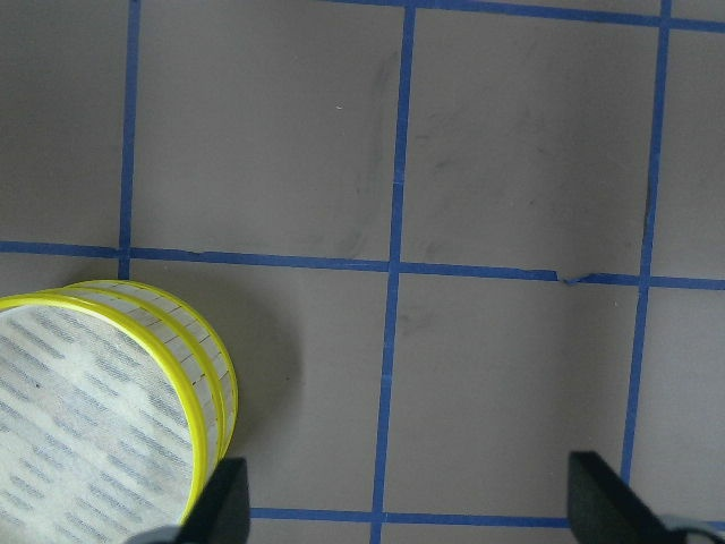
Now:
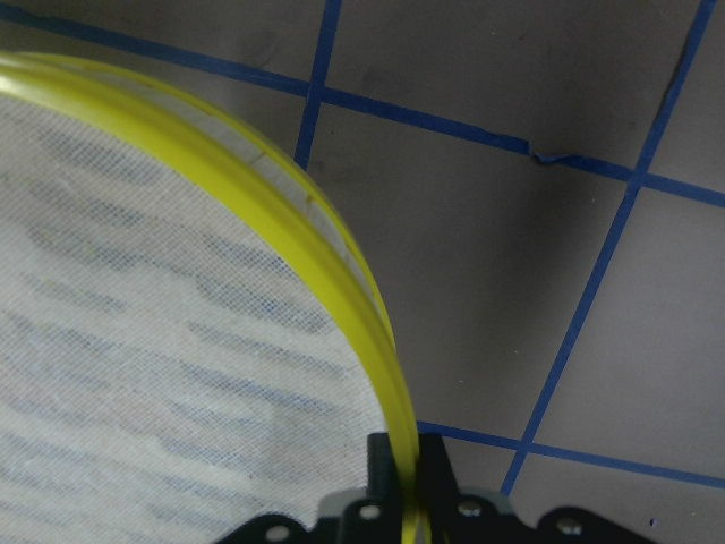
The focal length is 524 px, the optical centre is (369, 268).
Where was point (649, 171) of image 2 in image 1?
[651, 275]
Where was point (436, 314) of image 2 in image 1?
[517, 418]
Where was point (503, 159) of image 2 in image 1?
[540, 287]
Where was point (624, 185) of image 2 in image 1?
[636, 288]
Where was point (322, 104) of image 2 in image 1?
[400, 274]
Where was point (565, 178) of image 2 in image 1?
[590, 292]
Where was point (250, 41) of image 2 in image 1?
[344, 242]
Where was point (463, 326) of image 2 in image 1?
[541, 424]
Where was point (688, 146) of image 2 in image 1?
[674, 251]
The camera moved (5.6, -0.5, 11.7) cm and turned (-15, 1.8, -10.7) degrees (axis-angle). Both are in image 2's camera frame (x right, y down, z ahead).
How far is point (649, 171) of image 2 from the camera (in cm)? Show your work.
Match in image 1: (651, 275)
Lens distortion: small
With the camera's turn undone = (651, 275) rotated by (15, -1.8, 10.7) degrees = (642, 189)
Shift in y = 189 - 171 = 18 px
Pixels from centre = 189 - 268 = -79 px
Depth = (focal length · move down - pixels from centre · move ahead) / shift = (524 · (-0.5) - (-79) · 11.7) / 18 = (-262 - (-924.3)) / 18 = 662.3 / 18 = 36.8 cm
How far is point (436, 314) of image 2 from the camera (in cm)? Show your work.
Match in image 1: (517, 418)
Lens distortion: small
With the camera's turn undone = (517, 418) rotated by (15, -1.8, 10.7) degrees = (477, 299)
Shift in x = 477 - 436 = 41 px
Pixels from centre = 477 - 369 = 108 px
Depth = (focal length · move right - pixels from centre · move ahead) / shift = (524 · 5.6 - 108 · 11.7) / 41 = (2934.4 - 1263.6) / 41 = 1670.8 / 41 = 40.8 cm
